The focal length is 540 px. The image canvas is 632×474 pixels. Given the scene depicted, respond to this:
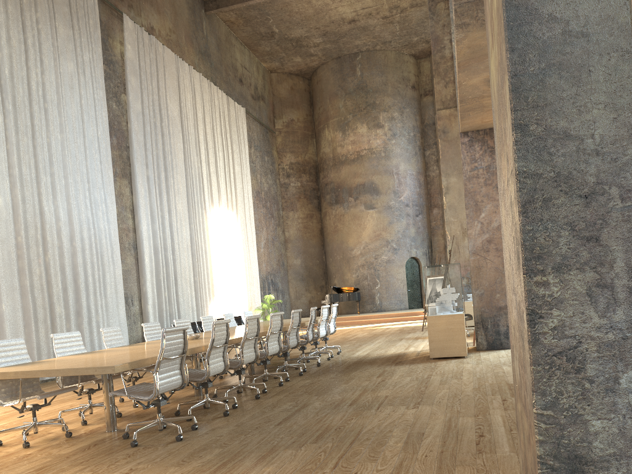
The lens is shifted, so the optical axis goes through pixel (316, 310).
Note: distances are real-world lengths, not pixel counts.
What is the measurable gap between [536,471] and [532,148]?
51.3 inches

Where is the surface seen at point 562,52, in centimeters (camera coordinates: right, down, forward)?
(94, -99, 207)

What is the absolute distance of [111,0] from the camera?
13.4 meters

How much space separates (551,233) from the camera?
6.93ft

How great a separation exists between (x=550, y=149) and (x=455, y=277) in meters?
51.7

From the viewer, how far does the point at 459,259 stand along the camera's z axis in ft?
53.6

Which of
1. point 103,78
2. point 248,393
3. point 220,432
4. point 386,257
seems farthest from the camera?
point 386,257

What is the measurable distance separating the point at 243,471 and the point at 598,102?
3.05m

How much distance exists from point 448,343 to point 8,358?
6.24 meters

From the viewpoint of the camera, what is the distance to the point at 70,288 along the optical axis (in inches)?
436

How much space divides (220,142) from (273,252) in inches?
232

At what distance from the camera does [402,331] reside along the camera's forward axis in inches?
626

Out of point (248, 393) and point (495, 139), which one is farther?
point (248, 393)

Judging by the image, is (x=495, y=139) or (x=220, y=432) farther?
(x=220, y=432)

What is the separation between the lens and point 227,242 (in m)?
18.4

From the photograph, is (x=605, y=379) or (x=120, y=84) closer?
(x=605, y=379)

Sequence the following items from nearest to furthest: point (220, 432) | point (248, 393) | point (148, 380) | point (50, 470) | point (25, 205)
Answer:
1. point (50, 470)
2. point (220, 432)
3. point (248, 393)
4. point (148, 380)
5. point (25, 205)

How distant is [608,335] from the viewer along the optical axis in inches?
81.6

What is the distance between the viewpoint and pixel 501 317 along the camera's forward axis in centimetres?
948

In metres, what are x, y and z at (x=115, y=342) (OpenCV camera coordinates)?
(-2.63, 0.43, 7.13)

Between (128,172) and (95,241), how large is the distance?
2546mm

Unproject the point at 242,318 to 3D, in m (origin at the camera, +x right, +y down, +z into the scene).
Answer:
(-2.35, 0.25, 17.28)

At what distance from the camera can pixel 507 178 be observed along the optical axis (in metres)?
2.51
